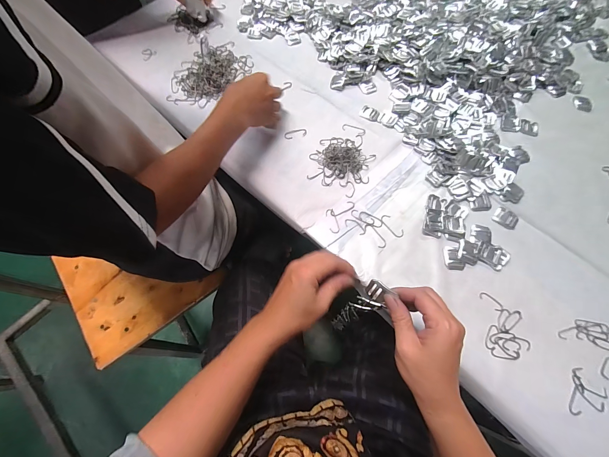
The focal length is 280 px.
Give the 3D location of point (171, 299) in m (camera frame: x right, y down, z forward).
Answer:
(-0.276, 0.146, 0.579)

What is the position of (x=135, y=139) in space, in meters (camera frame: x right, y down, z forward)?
(-0.201, -0.106, 0.334)

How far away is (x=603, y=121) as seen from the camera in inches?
21.29

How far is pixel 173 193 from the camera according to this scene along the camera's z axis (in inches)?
13.47

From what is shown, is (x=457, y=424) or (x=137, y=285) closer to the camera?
(x=457, y=424)

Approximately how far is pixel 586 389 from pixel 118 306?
78.6 cm

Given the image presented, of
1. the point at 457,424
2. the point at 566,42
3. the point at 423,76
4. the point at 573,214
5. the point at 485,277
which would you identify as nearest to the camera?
the point at 457,424

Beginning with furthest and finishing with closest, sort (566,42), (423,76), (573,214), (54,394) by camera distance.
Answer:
(54,394) > (566,42) > (423,76) > (573,214)

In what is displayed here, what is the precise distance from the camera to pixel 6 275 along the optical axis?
778 millimetres

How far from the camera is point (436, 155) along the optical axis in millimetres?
501

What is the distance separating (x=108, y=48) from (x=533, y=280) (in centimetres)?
96.3

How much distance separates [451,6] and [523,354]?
771mm

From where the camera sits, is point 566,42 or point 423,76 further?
point 566,42

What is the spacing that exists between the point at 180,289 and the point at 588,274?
70.5cm

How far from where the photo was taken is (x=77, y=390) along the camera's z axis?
3.772ft

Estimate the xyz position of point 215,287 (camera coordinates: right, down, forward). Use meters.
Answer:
(-0.185, 0.122, 0.581)

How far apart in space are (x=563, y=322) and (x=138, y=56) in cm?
94.3

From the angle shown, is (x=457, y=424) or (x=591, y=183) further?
(x=591, y=183)

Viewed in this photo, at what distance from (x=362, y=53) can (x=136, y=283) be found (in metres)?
0.686

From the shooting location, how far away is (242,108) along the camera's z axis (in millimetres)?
412

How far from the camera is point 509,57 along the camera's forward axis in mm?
561

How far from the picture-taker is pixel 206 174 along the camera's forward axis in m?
0.385

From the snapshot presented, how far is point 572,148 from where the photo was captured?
516 mm
